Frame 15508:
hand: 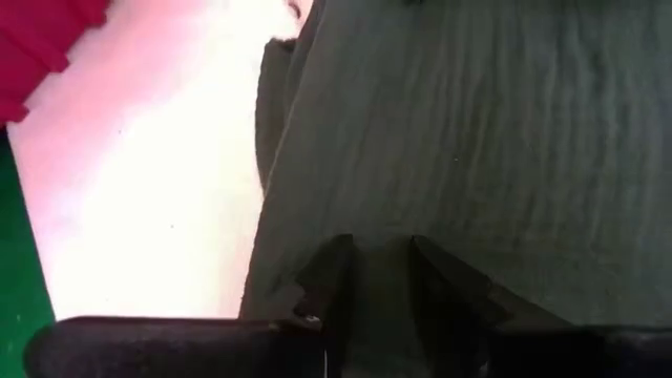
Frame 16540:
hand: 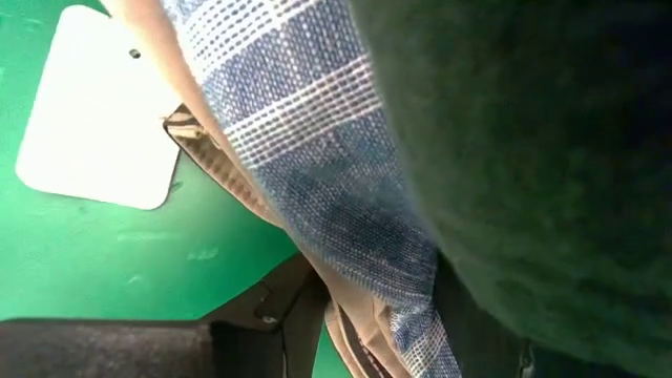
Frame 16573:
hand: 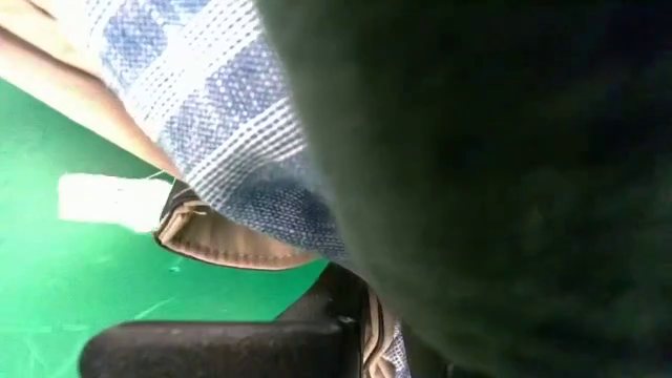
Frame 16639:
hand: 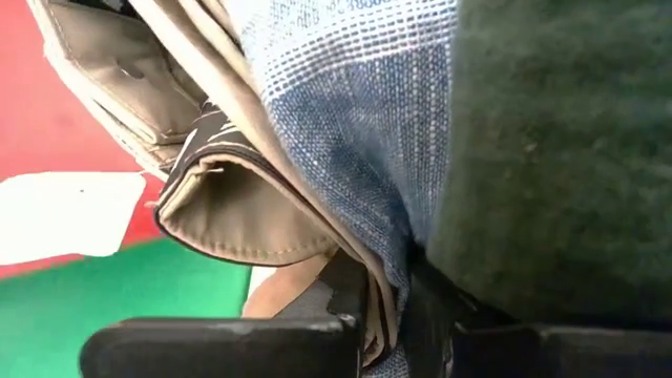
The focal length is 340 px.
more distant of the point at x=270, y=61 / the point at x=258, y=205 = the point at x=258, y=205
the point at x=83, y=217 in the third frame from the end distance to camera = 9.5cm
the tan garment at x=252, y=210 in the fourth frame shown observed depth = 11.5cm
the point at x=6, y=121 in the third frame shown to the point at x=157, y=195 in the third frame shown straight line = 6.7cm
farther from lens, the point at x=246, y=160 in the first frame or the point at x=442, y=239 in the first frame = the point at x=246, y=160 in the first frame
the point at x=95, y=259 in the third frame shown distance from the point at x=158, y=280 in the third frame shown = 2.9cm
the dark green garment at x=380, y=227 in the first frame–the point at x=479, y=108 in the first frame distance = 5.9cm
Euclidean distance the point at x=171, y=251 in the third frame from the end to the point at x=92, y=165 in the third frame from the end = 3.3cm
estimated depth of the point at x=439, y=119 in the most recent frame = 6.7cm
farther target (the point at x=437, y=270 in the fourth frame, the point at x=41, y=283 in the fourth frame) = the point at x=41, y=283 in the fourth frame
